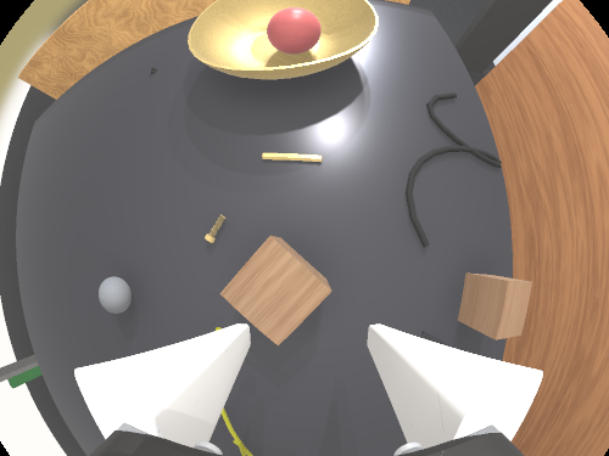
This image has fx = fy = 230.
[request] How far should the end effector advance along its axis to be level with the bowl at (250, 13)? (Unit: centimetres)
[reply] Roughly 6.5cm ahead of the tips.
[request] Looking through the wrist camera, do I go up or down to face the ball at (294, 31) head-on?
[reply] Needs to go up.
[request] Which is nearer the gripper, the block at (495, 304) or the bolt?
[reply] Nearer: the bolt
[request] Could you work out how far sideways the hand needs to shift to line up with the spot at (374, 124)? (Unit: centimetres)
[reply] Looks like 6.4cm right.
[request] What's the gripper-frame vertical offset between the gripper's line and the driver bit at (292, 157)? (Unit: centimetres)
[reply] Around 12.5cm up, I think.
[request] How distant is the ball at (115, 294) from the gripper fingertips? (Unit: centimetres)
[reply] It's 19.8cm.
